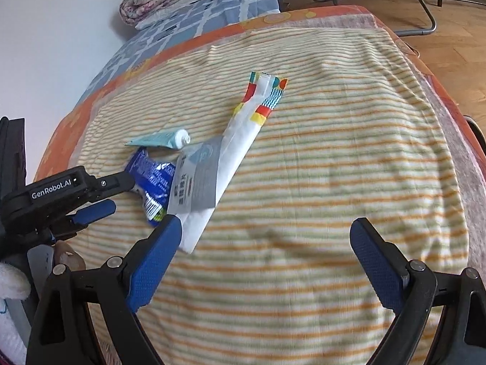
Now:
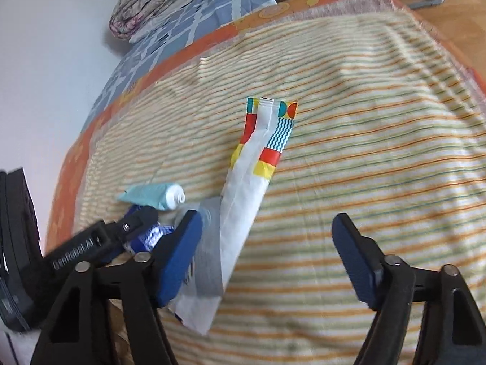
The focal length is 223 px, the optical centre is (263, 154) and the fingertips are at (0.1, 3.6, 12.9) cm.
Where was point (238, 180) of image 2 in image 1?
[238, 124]
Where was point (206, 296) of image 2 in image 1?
[199, 212]
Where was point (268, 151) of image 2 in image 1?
[262, 108]
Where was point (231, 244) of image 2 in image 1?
[227, 168]
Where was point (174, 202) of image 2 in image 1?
[181, 143]
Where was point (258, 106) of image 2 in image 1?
[258, 78]
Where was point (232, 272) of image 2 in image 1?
[223, 193]
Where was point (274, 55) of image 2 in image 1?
[273, 50]
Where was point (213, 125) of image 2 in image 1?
[219, 93]
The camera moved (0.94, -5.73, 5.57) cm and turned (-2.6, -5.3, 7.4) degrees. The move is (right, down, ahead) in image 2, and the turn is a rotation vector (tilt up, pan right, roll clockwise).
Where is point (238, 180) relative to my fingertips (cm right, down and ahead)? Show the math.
Match in image 1: (238, 124)
Lens distortion: small
With the camera's turn undone = (238, 124) rotated by (2.6, 5.3, -7.4) degrees = (254, 116)
Parallax in y = 116 − 180 = -64 px
Pixels from centre = 116 − 154 = -38 px
Depth = (focal length × move down − pixels from centre × move ahead) ÷ parallax = (223 × (-5.73) − (-38) × 5.57) ÷ (-64) = (-1277.79 − (-211.66)) ÷ (-64) = -1066.13 ÷ (-64) = 16.7 cm
Right of the camera = (x − centre x) × depth ÷ focal length = (238 − 263) × 16.7 ÷ 223 = -1.9 cm
Down from the camera = (y − centre y) × depth ÷ focal length = (180 − 154) × 16.7 ÷ 223 = 1.9 cm
Offset = (right, down, depth) − fingertips = (-1.9, 1.9, 16.7) − (0.1, 3.6, 12.9) = (-2.0, -1.7, 3.8) cm
Is that point where the fingertips would close? no
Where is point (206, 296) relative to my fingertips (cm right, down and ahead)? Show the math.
Match in image 1: (199, 212)
Lens distortion: too large to triangulate
Depth by eye ≈ 13.5 cm
Right of the camera ≈ -4.2 cm
Down from the camera ≈ 10.4 cm
Offset = (right, down, depth) − fingertips = (-4.2, 10.4, 13.5) − (0.1, 3.6, 12.9) = (-4.3, 6.8, 0.6) cm
Is that point where the fingertips would close? no
